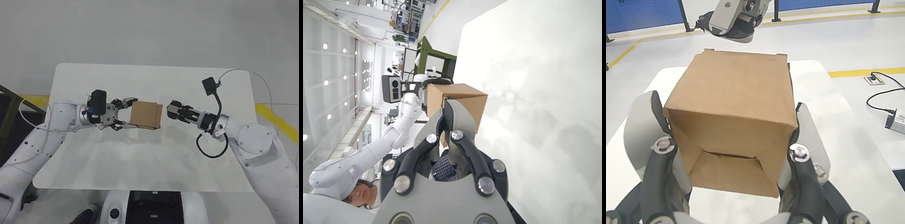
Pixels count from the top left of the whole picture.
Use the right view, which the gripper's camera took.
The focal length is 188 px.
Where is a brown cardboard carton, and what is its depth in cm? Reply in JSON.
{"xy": [733, 84], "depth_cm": 12.6}
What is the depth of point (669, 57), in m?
2.323
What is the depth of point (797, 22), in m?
2.762
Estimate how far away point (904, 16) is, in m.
2.411
